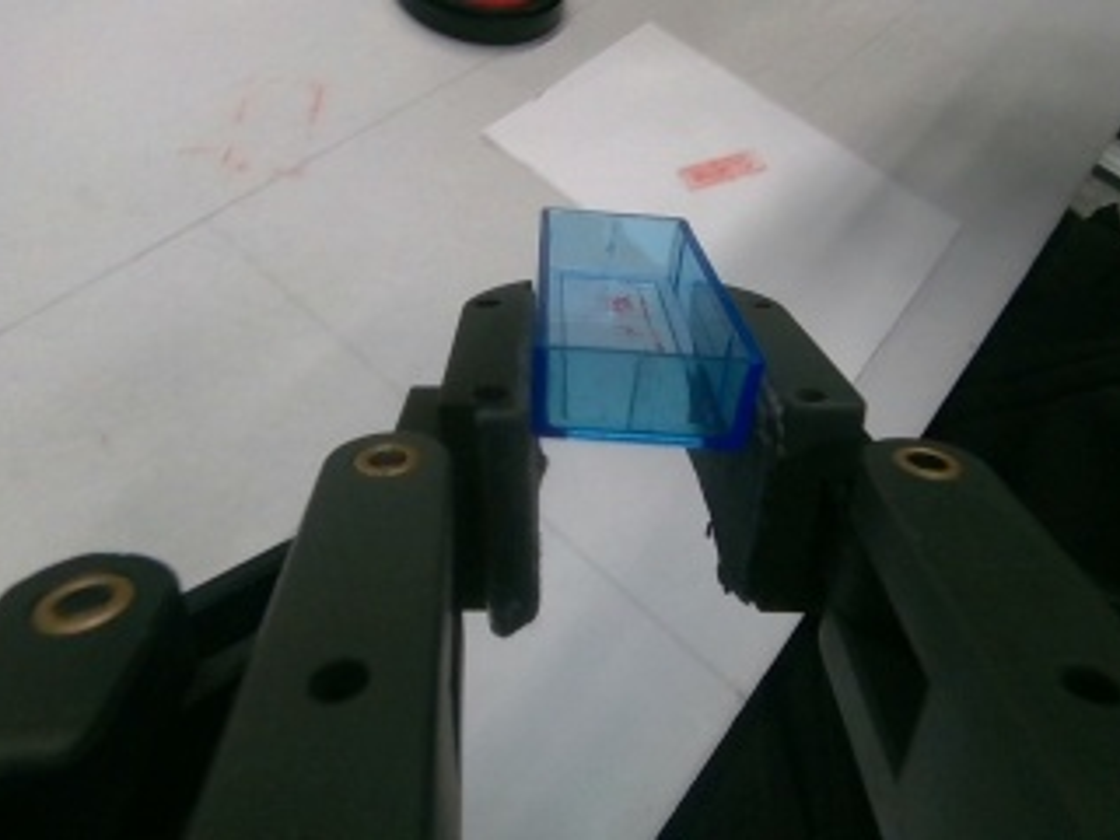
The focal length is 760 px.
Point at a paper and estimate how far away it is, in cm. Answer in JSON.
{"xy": [649, 134], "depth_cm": 27.7}
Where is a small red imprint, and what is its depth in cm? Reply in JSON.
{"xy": [740, 166], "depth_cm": 27.8}
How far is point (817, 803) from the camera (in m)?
0.18
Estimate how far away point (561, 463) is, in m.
0.20
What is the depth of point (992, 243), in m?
0.28
